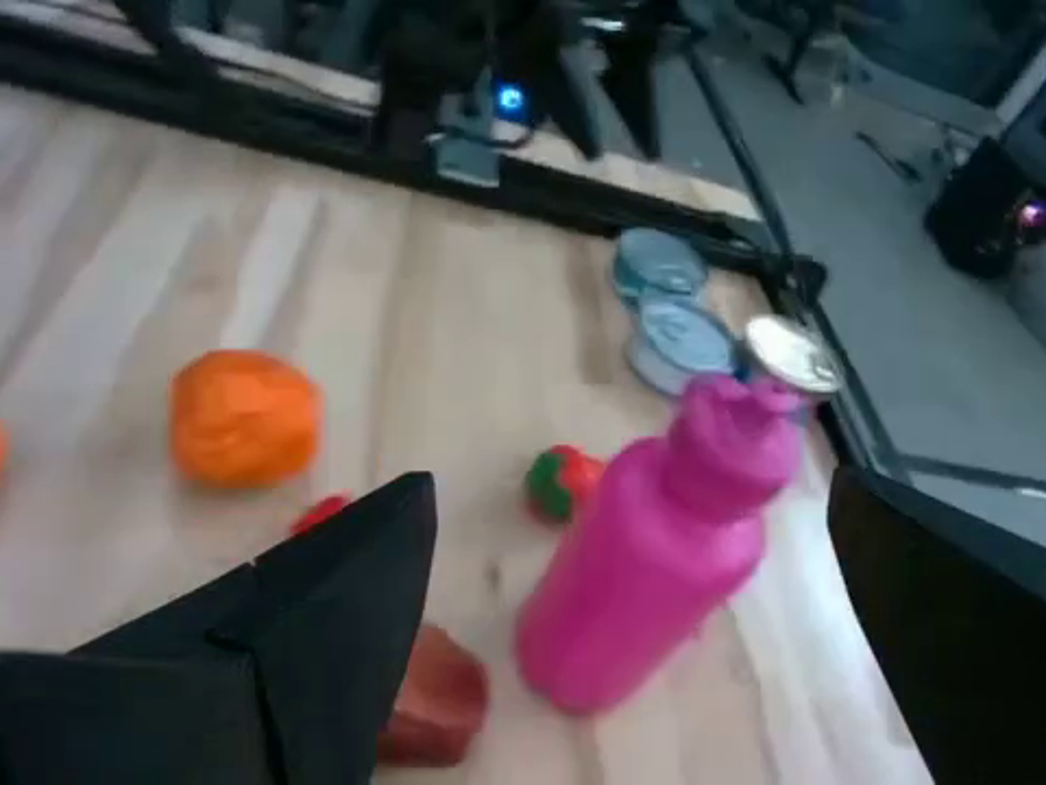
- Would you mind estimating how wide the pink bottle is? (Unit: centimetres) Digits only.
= 6.3
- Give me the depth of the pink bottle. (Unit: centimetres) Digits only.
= 26.0
